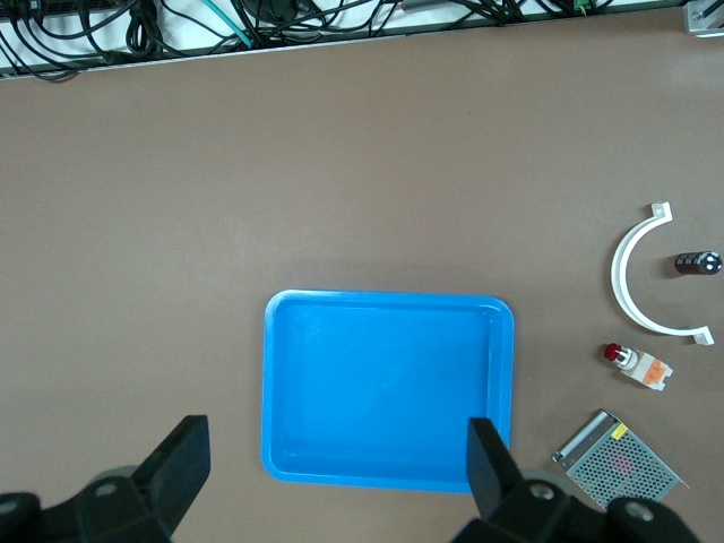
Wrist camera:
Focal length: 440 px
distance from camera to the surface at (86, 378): 25.1 in
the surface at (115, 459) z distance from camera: 25.0 in
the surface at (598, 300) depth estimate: 23.7 in
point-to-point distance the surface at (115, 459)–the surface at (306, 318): 13.8 in
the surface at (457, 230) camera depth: 24.1 in
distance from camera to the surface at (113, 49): 25.1 in
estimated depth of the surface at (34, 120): 25.3 in
